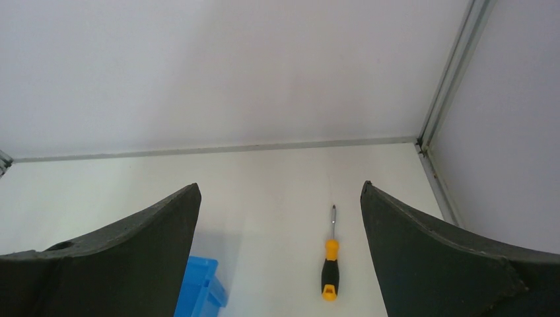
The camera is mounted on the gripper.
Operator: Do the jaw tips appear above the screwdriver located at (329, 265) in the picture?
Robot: yes
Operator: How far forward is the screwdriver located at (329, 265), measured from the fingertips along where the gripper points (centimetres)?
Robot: 8.4cm
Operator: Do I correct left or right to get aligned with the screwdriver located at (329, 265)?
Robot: right
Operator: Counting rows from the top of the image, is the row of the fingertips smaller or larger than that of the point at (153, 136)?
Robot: larger
